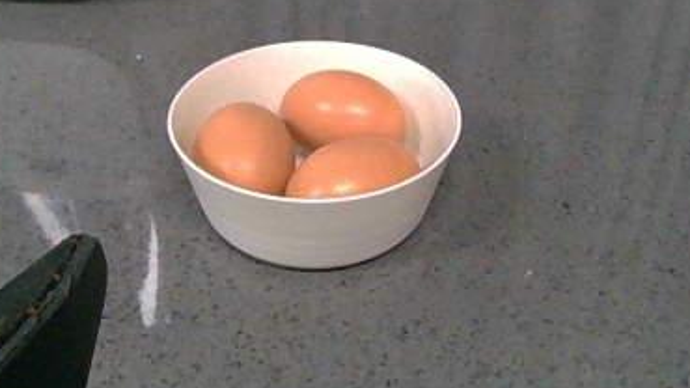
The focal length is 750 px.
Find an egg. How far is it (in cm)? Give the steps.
Position in the image: (342, 105)
Opposite edges: (280, 112), (405, 104)
Apparent size = sqrt((405 - 280)^2 + (112 - 104)^2) = 125 px
Physical size: about 5.6 cm
Distance from the camera = focal length * physical size / apparent size = 750 * 5.6 / 125 = 33.6 cm
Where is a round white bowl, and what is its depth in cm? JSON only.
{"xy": [314, 221], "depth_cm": 26.3}
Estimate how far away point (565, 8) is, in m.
0.505
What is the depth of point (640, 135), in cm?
37.4
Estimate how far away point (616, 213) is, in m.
0.322
